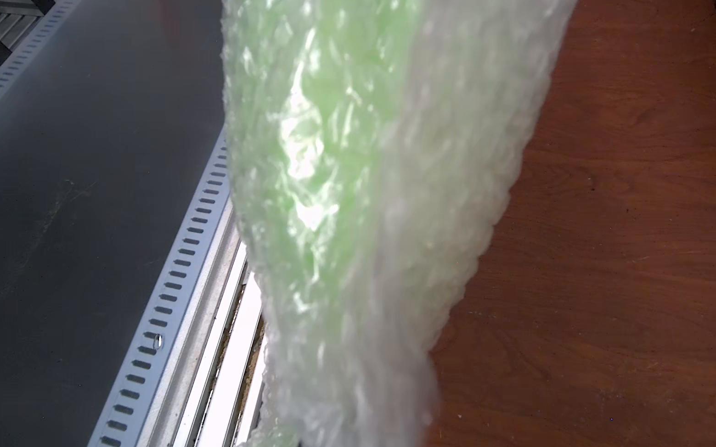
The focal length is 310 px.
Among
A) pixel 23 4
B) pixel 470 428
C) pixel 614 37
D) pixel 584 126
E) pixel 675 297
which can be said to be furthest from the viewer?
pixel 23 4

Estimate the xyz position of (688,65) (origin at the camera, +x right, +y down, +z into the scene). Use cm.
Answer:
(36.6, -16.3, 35.8)

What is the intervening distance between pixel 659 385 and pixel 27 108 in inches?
28.74

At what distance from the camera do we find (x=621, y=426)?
0.239m

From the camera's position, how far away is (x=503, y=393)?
0.817ft

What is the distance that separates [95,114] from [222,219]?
23.9 cm

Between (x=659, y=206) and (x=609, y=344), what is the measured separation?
137 mm

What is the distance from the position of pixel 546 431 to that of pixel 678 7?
0.488 meters

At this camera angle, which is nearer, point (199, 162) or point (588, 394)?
point (588, 394)

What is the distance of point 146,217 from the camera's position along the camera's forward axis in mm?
321

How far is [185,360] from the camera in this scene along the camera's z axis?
0.891 ft

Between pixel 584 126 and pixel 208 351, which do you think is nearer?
pixel 208 351

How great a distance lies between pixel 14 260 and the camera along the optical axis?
30.8 centimetres

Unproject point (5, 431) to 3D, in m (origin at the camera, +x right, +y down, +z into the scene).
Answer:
(-0.302, 0.167, 0.251)

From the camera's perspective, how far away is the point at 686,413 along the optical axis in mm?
241

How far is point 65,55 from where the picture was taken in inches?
16.64

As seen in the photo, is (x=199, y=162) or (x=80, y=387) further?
(x=199, y=162)

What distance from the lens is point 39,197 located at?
0.334 meters

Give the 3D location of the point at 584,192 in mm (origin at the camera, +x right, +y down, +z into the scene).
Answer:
(218, -29, 308)

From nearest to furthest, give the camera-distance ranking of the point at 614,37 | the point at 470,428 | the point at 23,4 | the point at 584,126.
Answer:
1. the point at 470,428
2. the point at 584,126
3. the point at 614,37
4. the point at 23,4

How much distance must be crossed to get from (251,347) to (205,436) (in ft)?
0.233

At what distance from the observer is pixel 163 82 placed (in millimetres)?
391

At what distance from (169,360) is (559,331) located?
336 mm
